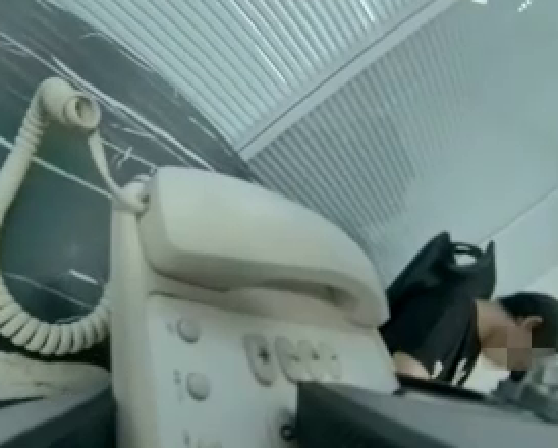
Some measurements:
In this picture, how far from the camera is the surface at (418, 29)? 660 mm
Estimate the distance from the camera to the marble @ (17, 253). 121 mm
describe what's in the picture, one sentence A cream corded desk phone seen up close from a low, tilted angle, with a dark white-veined wall and ribbed panels behind it and a person in black at the right.
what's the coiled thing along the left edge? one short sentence It's a cream telephone handset cord.
Please report how much more distance separates the camera from the surface at (163, 96) than from the surface at (220, 385). 390 mm
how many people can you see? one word One
